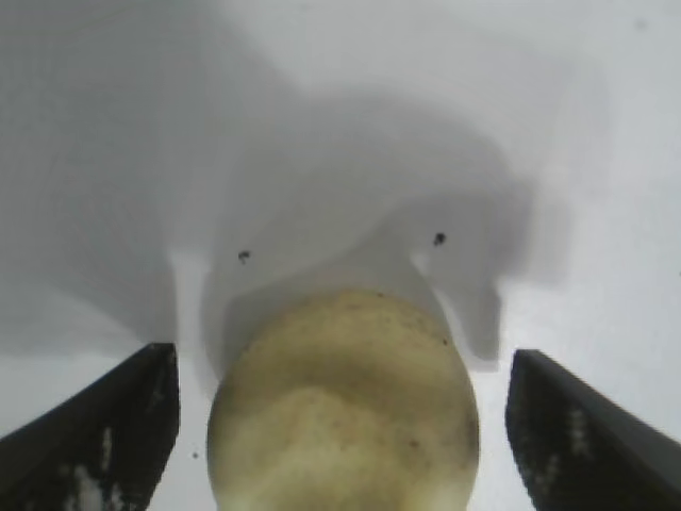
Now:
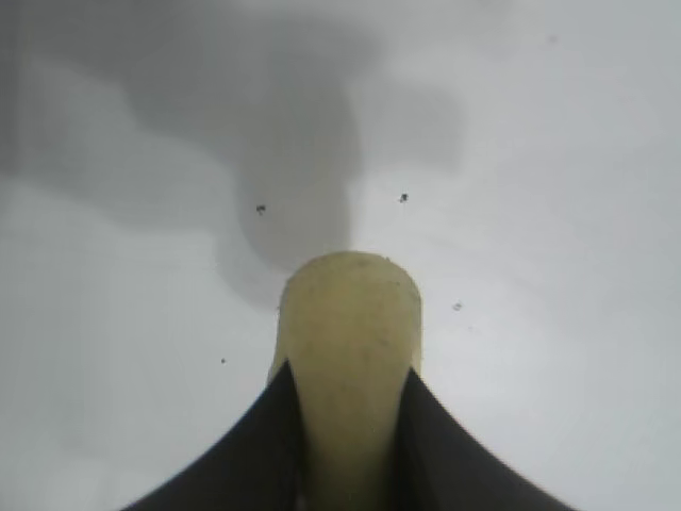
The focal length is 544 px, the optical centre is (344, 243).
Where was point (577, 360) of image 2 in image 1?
out of view
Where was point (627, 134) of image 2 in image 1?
out of view
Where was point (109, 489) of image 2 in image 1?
out of view
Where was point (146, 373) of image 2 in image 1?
hidden
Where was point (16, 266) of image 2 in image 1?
out of view
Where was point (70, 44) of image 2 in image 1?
out of view
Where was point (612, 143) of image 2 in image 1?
out of view
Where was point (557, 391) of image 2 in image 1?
out of view
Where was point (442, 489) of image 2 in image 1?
on the gripper
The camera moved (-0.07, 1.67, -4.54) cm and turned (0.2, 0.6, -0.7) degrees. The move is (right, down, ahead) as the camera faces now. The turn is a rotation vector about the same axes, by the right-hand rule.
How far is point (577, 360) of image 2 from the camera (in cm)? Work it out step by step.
Match in image 1: out of view, so can't triangulate
Estimated depth ≈ 20.9 cm
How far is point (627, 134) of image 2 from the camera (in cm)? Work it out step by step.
Match in image 1: out of view, so can't triangulate
Estimated depth ≈ 18.3 cm
